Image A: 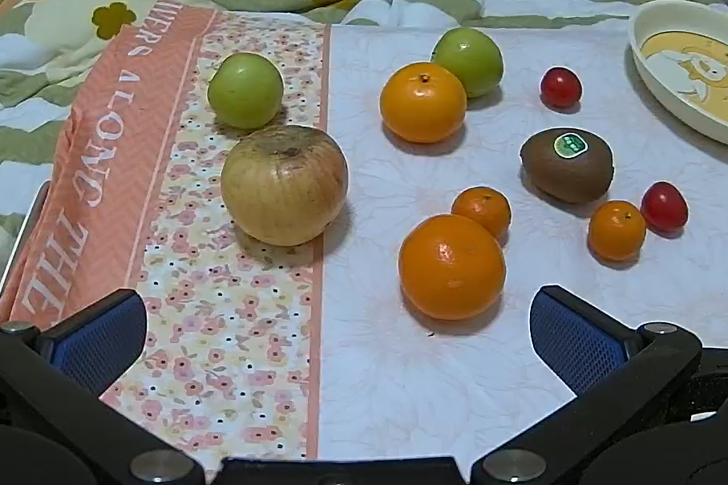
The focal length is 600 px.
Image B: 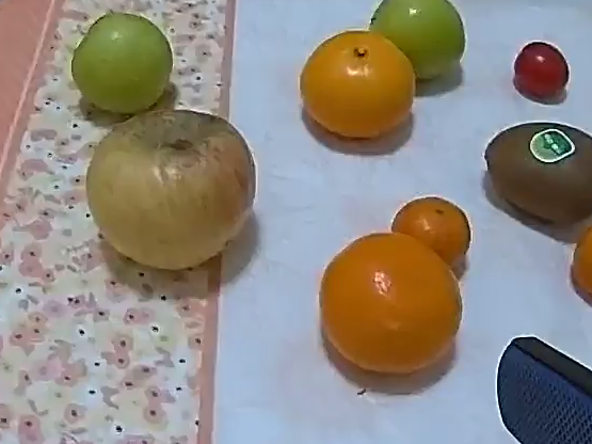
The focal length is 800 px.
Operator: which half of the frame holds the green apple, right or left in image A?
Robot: left
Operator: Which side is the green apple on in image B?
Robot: left
